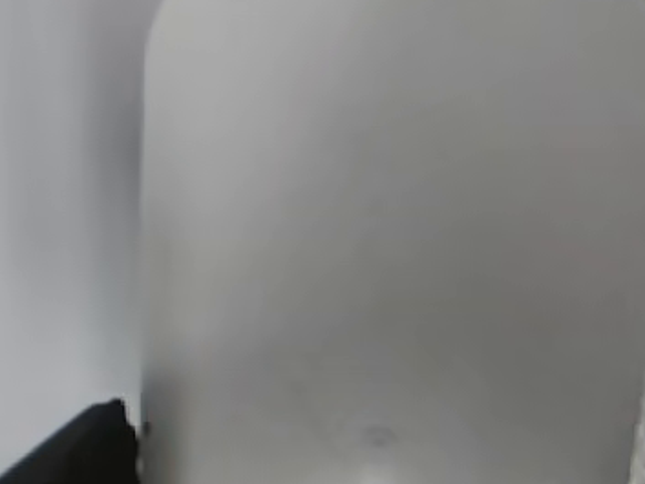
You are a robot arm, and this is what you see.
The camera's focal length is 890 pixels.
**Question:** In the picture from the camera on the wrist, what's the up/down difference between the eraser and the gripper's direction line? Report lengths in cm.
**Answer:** Up 1.9 centimeters

